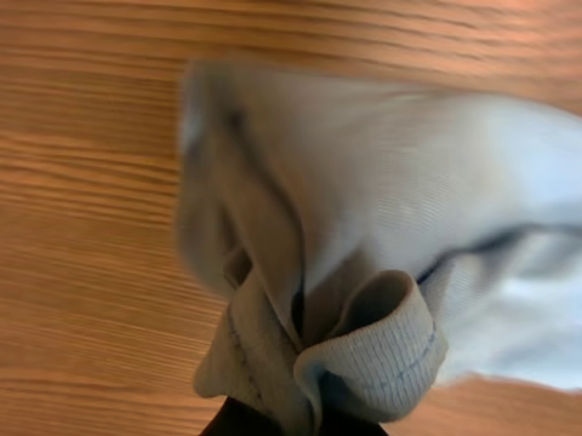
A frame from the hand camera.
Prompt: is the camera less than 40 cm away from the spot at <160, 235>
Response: yes

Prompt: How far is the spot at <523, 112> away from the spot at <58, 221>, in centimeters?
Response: approx. 25 cm

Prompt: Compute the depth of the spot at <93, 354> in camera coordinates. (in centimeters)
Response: approx. 27 cm

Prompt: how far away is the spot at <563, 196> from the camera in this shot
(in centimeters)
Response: approx. 17 cm

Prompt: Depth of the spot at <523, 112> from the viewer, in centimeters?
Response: approx. 16 cm

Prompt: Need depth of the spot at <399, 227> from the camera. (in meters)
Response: approx. 0.17 m

